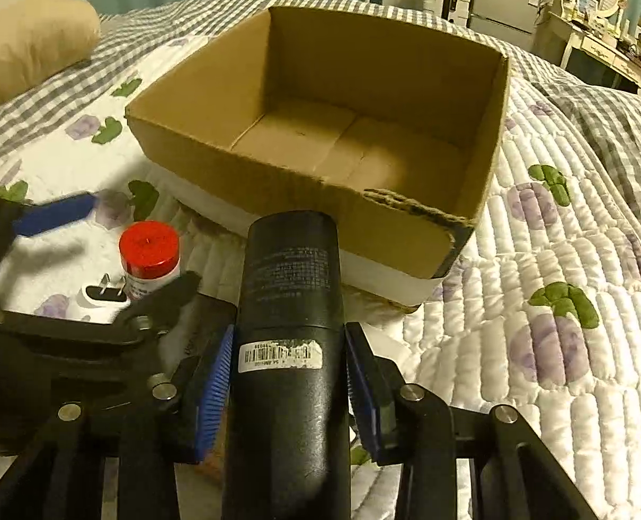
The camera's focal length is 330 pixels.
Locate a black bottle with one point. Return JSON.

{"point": [288, 291]}

